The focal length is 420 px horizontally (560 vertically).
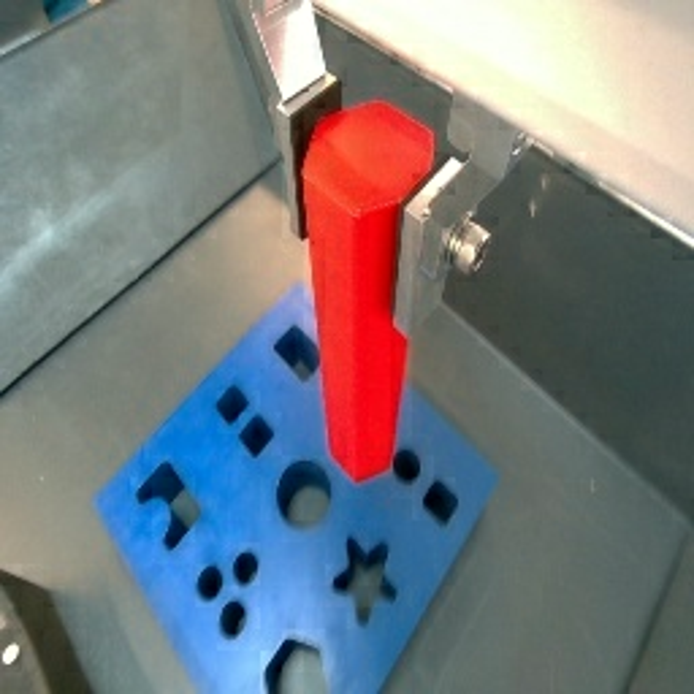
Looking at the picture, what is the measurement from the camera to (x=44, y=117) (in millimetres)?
429

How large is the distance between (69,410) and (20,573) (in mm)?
116

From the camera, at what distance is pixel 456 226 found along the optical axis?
0.115 meters

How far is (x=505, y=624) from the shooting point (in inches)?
13.01

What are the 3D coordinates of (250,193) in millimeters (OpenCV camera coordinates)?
(-115, -149, 547)

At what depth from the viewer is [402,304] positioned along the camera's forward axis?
0.427 ft

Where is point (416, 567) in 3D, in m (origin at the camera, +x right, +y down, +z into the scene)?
(0.056, 0.120, 0.305)

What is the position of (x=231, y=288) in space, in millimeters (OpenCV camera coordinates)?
(-122, -50, 482)

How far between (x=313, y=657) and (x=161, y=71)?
48.6 cm

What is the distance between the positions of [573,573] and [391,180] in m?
0.337

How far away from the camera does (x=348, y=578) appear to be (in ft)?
1.121

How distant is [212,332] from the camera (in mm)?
457

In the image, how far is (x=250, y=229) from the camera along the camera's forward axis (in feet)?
1.707

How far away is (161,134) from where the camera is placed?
49.3cm

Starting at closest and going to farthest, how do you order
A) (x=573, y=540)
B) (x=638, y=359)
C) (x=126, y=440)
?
(x=638, y=359), (x=573, y=540), (x=126, y=440)

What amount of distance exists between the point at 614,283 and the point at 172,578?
0.360 m

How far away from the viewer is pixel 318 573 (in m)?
0.305

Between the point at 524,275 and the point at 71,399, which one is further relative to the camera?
the point at 71,399

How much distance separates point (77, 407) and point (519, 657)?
0.436m

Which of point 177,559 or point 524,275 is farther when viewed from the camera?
point 524,275

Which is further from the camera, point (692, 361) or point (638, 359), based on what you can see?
point (638, 359)

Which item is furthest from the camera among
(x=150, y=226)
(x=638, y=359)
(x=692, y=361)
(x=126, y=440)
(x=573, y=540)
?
(x=150, y=226)

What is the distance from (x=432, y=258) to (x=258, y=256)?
407 mm
